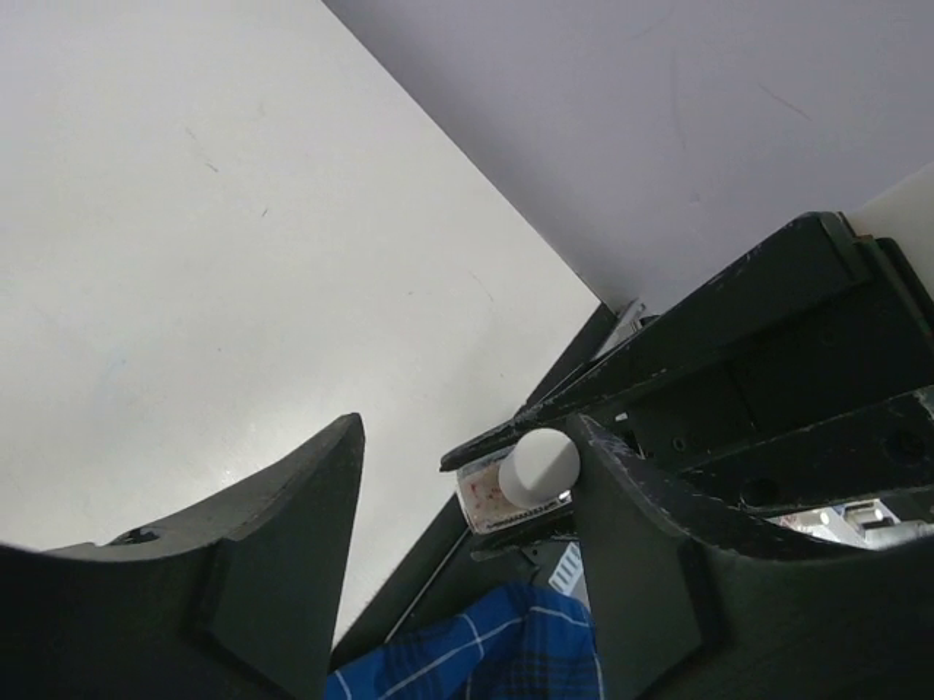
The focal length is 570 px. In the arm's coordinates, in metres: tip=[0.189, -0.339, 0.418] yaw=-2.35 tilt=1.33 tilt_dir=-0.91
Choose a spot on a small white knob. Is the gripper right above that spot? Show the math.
Small white knob: at (540, 470)
Spot straight below the gripper: (250, 553)
Error right in the picture ≈ 0.018 m
Error up in the picture ≈ -0.012 m (measured parallel to the ground, though from here the point appears above the landing spot)
Picture right, in the arm's axes = (cos(yaw), sin(yaw)) = (cos(-2.35), sin(-2.35)) = (-0.703, -0.711)
Picture up, in the arm's axes = (-sin(yaw), cos(yaw)) = (0.711, -0.703)
Move = error right × picture right + error up × picture up = 0.018 × (-0.703, -0.711) + (-0.012) × (0.711, -0.703) = (-0.021, -0.004) m
New position = tip + move = (0.189, -0.339) + (-0.021, -0.004) = (0.168, -0.343) m
Distance to move = √((-0.021)² + (-0.004)²) = 0.021 m
Lined up (within 0.02 m)? 0.021 ≥ 0.02, so no
